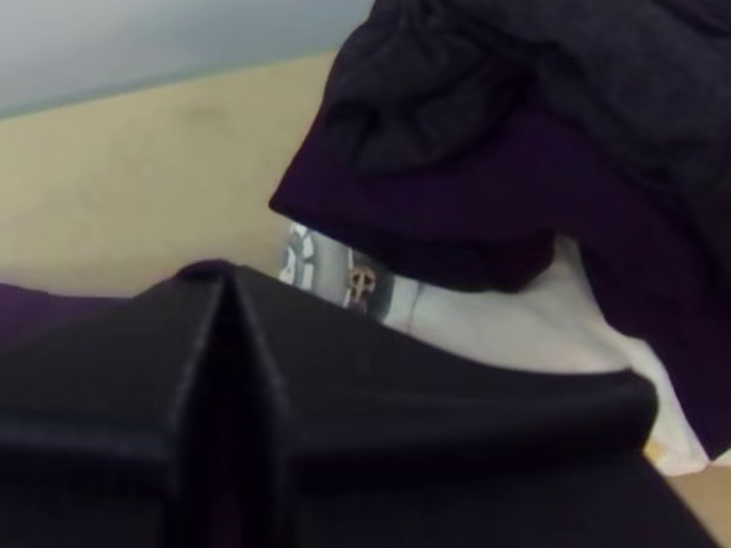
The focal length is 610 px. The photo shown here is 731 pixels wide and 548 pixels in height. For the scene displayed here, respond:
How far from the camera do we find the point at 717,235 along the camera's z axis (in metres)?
0.170

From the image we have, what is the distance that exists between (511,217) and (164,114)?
0.963 ft

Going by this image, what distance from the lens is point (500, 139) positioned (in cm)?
22.9

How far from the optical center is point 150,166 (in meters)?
0.388

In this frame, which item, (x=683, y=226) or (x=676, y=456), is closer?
(x=683, y=226)

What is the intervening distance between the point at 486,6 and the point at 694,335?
141mm

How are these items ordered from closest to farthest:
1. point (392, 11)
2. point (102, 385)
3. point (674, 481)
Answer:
point (102, 385) < point (392, 11) < point (674, 481)

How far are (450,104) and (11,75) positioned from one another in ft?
1.285

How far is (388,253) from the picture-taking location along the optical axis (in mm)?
263

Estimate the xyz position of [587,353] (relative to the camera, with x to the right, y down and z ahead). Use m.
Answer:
(0.094, 0.037, 0.247)

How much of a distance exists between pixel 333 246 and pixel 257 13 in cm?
26.7

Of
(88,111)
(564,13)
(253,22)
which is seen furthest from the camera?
(253,22)

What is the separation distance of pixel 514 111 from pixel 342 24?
30.8 centimetres

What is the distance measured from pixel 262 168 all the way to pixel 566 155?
0.228 metres

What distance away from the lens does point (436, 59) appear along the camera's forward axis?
0.215 m

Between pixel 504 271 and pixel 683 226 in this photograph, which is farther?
pixel 504 271

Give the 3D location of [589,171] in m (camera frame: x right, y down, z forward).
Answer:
(0.079, -0.031, 0.201)

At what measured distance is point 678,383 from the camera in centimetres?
22.7

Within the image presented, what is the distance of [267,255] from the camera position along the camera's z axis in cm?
35.6

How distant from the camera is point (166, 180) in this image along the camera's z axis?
0.382m

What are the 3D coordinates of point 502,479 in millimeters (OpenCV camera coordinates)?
(11, 17, 47)

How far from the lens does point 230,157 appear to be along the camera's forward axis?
1.284 feet

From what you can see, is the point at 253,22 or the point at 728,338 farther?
the point at 253,22
